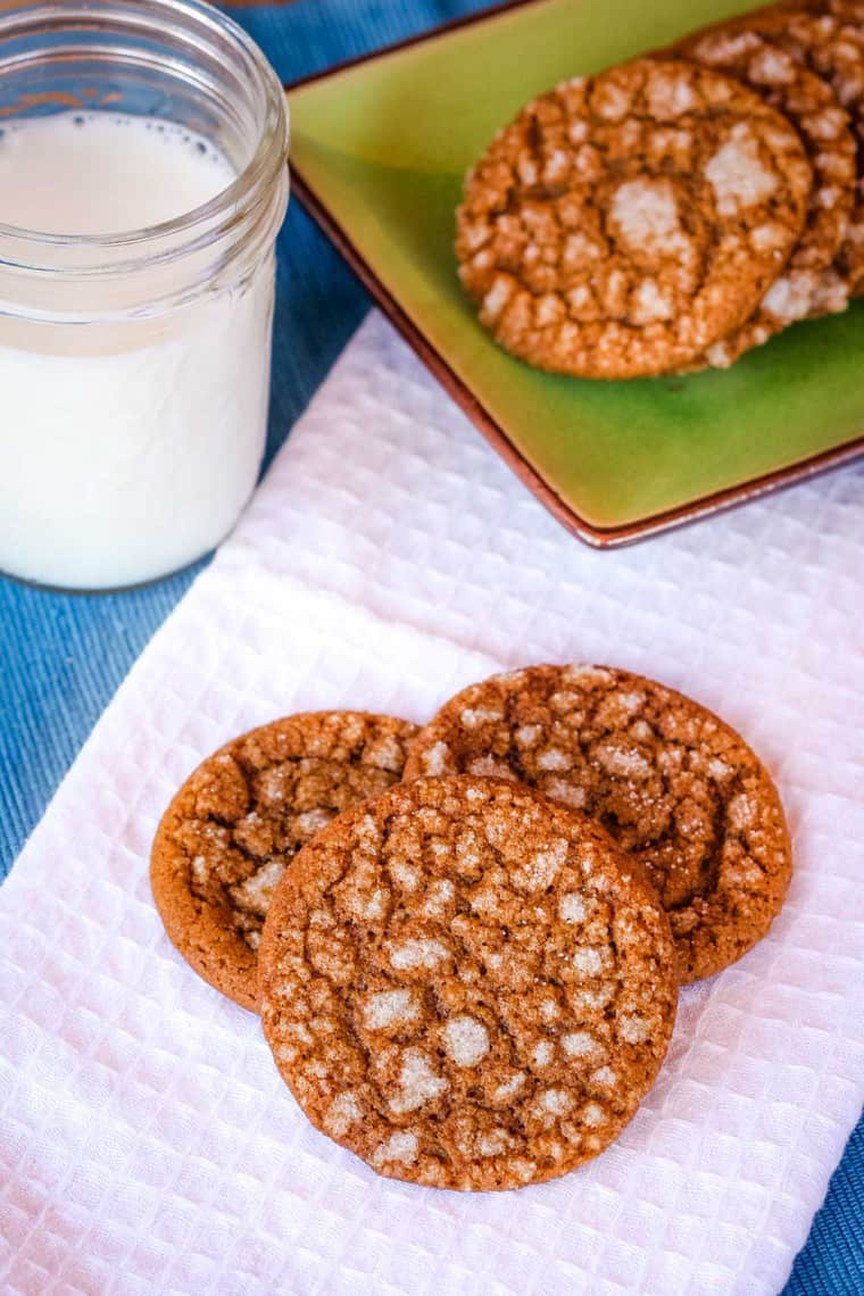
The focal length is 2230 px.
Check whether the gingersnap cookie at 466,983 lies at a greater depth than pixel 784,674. no
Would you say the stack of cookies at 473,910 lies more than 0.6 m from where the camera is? no
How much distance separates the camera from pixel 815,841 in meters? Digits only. 0.409
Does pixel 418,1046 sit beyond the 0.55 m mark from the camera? no
